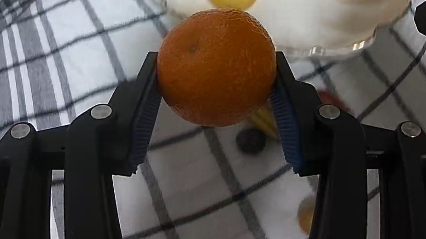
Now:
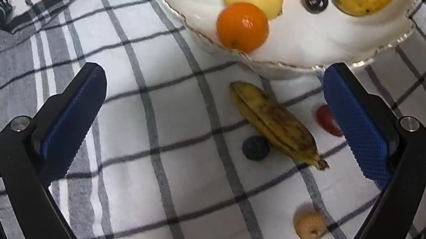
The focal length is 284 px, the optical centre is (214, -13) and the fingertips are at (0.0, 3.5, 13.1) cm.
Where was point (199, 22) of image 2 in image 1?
[180, 5]
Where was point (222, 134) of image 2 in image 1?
[213, 127]
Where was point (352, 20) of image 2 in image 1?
out of view
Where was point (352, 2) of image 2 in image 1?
out of view
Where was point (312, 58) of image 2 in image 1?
[303, 40]
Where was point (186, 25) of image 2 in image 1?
[166, 9]
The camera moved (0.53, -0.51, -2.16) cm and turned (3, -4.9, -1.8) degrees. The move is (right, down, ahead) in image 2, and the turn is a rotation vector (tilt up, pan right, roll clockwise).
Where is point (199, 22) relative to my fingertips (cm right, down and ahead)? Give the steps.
In image 1: (180, 5)
Lens distortion: small
Without the rotation = (180, 5) rotated by (-3, 4.9, 1.8) degrees = (204, 19)
Disparity in x = 204 - 199 = 5 px, too small to triangulate
Depth ~ 27.0 cm
Right of the camera = (x - centre x) * depth / focal length = (199 - 214) * 27.0 / 284 = -1.4 cm
Down from the camera = (y - centre y) * depth / focal length = (22 - (-13)) * 27.0 / 284 = 3.3 cm
From the fingertips = (right, down, depth) - fingertips = (-1.4, 3.3, 27.0) - (0.0, 3.5, 13.1) = (-1.4, -0.2, 13.9) cm
Between the fingers? no
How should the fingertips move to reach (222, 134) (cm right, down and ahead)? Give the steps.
In image 1: (213, 127)
Lens distortion: too large to triangulate
Depth ~ 21.0 cm
Right of the camera ~ 0.7 cm
Down from the camera ~ 12.1 cm
From the fingertips = (right, down, depth) - fingertips = (0.7, 12.1, 21.0) - (0.0, 3.5, 13.1) = (0.7, 8.6, 7.9) cm
Between the fingers? no
